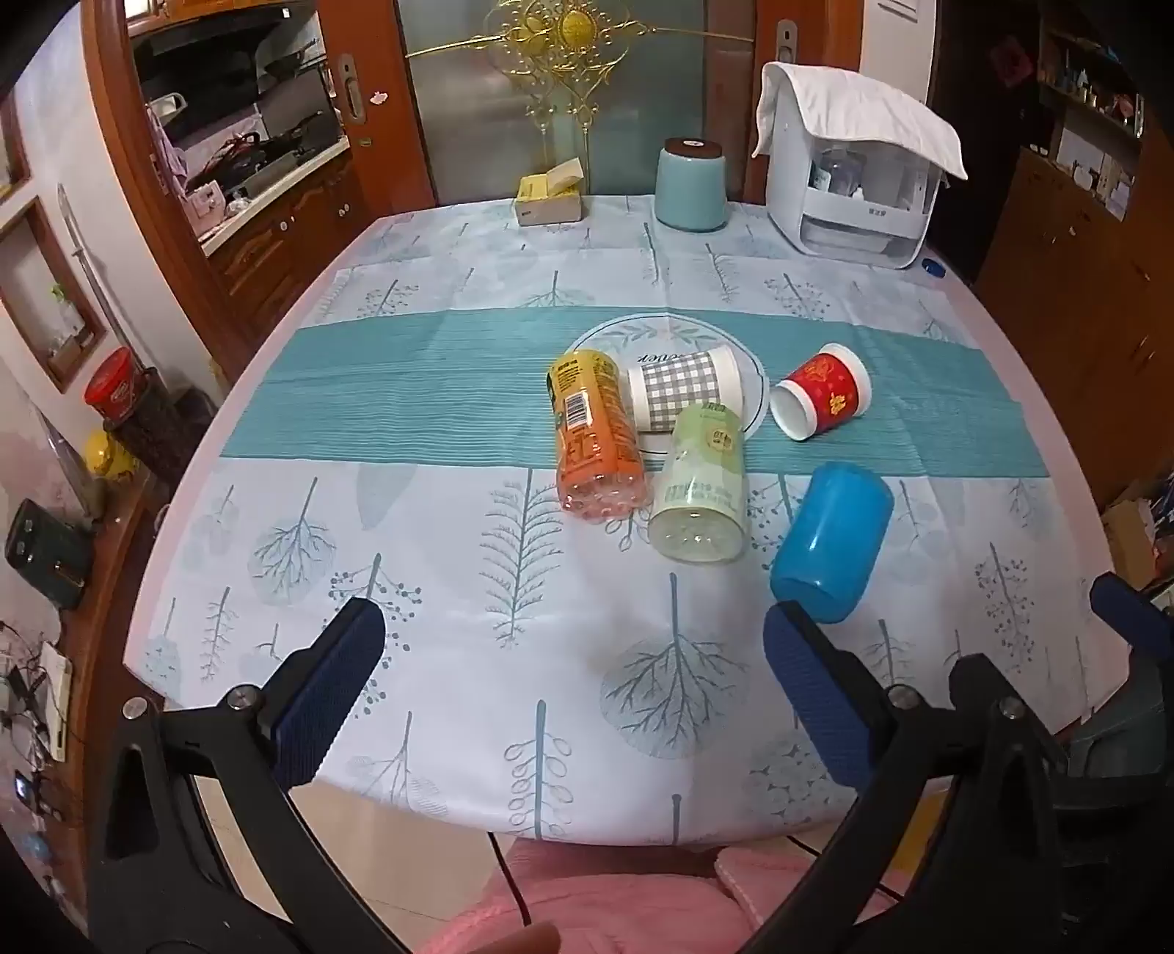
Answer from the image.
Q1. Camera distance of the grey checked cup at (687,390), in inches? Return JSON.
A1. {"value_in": 13.6}

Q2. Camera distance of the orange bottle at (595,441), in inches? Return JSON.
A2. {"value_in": 12.2}

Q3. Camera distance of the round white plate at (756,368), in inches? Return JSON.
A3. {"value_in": 17.2}

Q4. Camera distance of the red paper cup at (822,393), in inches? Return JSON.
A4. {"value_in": 13.4}

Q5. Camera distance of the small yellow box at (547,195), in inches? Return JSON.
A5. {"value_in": 25.2}

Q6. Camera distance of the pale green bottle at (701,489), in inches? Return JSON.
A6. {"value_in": 10.9}

